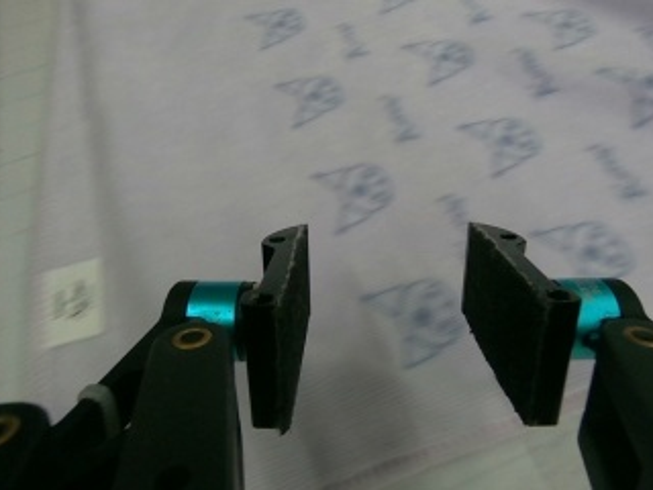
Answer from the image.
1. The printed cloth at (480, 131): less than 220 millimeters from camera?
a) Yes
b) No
a) Yes
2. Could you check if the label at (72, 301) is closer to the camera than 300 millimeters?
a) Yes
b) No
a) Yes
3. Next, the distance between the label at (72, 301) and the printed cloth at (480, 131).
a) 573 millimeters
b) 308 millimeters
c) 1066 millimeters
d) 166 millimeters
d) 166 millimeters
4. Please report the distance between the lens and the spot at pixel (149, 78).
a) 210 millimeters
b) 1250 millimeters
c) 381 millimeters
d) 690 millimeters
a) 210 millimeters
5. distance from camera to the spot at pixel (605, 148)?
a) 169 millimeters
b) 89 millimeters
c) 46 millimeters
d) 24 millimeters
a) 169 millimeters
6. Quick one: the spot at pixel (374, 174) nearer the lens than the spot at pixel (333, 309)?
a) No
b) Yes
a) No
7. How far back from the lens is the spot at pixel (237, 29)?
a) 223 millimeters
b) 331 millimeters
a) 223 millimeters
